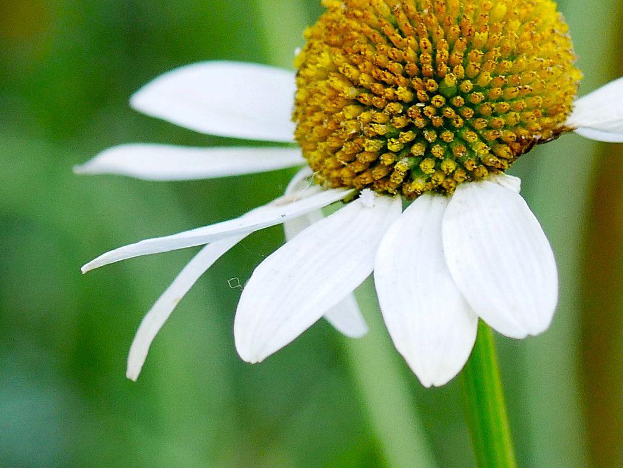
Question: What's the depth to the white petal at (224, 228) (centimetres)?
Answer: 5.2 centimeters

Question: I'd like the real length of the white petal at (224, 228), please. (Unit: centimetres)
Answer: 1.2 centimeters

